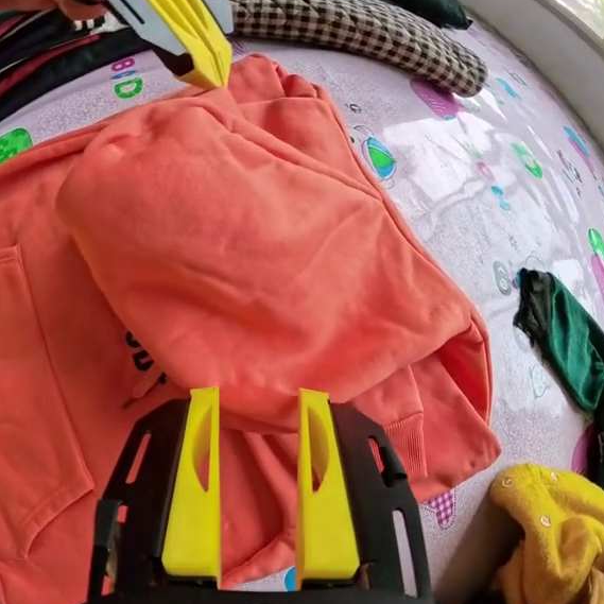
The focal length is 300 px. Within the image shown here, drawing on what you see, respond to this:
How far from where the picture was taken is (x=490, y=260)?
40.1 cm

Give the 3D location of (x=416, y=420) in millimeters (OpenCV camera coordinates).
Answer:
(111, 104, 254)

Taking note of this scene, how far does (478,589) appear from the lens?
0.824 feet

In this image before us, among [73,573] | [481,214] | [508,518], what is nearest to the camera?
[73,573]

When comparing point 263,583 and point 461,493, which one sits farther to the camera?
point 461,493

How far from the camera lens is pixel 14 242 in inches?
9.48

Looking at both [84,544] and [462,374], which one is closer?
[84,544]

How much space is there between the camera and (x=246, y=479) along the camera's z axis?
0.231 m

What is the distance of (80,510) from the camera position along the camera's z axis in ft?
0.581

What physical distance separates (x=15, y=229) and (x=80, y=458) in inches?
10.86

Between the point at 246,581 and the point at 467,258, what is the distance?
0.463 meters

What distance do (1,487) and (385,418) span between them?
15.63 inches

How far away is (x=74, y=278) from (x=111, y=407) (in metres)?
0.139

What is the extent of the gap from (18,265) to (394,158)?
19.30 inches

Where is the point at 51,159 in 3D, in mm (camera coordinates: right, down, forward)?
(-296, -207, 279)

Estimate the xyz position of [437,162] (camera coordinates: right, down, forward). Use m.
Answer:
(0.214, -0.226, 0.437)

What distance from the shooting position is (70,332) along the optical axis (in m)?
0.232

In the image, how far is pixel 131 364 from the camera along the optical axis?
23.9 centimetres

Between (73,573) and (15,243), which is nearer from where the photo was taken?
(73,573)

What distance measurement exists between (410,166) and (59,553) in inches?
25.40

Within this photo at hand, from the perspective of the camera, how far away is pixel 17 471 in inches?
6.58

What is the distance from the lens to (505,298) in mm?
388

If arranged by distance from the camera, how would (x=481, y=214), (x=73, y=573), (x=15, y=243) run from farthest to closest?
(x=481, y=214)
(x=15, y=243)
(x=73, y=573)
